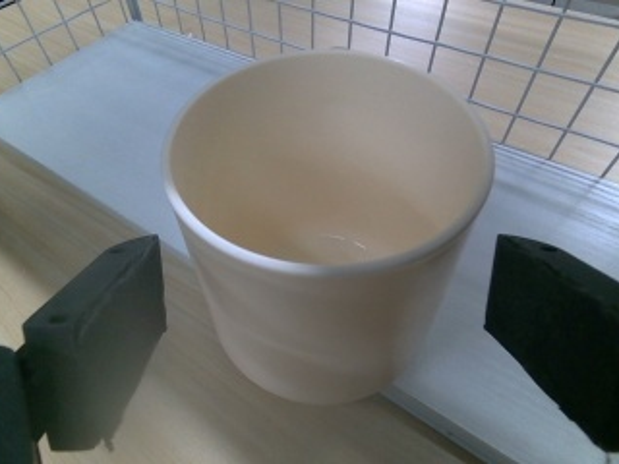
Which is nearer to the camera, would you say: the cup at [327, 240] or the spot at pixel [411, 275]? The spot at pixel [411, 275] is the nearer one.
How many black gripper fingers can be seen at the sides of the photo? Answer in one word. Two
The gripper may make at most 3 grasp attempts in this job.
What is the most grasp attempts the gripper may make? 3 grasp attempts
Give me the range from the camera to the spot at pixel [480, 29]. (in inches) It's about 13.9 in away.
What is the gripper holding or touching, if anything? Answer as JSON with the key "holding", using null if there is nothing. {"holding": null}
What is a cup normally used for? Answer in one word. Drinking
